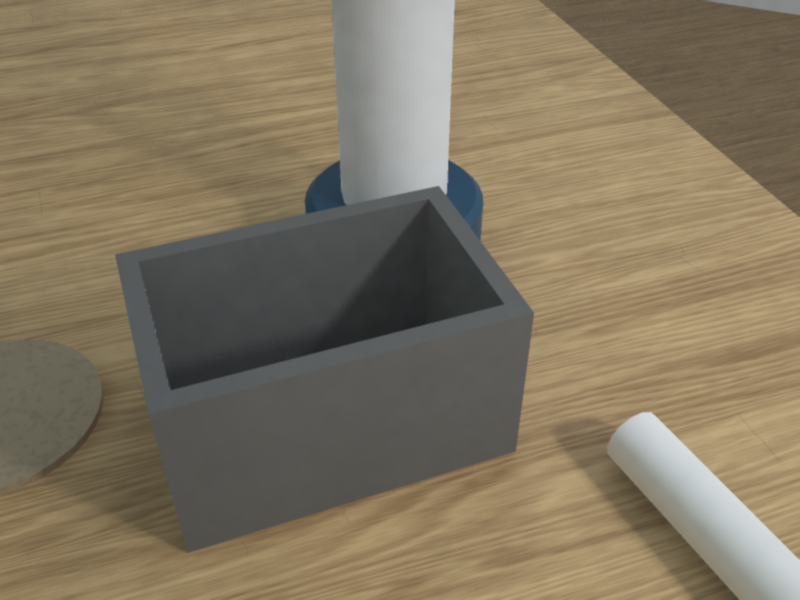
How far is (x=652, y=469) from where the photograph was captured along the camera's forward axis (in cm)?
33.1

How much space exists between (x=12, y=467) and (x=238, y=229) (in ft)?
0.440

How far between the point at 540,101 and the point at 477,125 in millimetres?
57

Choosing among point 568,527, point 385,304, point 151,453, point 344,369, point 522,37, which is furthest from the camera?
point 522,37

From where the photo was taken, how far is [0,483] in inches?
13.68

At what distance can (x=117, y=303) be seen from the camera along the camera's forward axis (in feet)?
1.436

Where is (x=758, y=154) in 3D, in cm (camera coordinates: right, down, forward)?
(83.2, -33.8, 200.9)

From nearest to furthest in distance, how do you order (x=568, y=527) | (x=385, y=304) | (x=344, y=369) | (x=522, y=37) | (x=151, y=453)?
(x=344, y=369) < (x=568, y=527) < (x=151, y=453) < (x=385, y=304) < (x=522, y=37)

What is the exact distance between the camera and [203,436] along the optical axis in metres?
0.292

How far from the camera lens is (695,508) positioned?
31.6 centimetres

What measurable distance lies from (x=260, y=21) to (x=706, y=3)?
2361 millimetres

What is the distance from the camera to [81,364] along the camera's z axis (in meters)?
0.399

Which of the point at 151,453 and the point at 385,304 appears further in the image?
the point at 385,304

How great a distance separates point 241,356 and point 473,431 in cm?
11.2

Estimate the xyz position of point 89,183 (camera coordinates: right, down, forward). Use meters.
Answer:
(-0.187, -0.070, 0.522)

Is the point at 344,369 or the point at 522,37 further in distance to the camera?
the point at 522,37

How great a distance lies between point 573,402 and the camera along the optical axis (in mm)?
386

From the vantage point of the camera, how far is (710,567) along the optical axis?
31.4 cm

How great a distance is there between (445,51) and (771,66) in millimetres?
2267

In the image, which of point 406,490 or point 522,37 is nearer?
point 406,490

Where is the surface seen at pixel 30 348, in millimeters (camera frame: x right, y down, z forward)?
(-174, 23, 407)

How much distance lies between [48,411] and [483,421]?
189 millimetres

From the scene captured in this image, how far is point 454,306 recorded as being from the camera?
0.371 metres
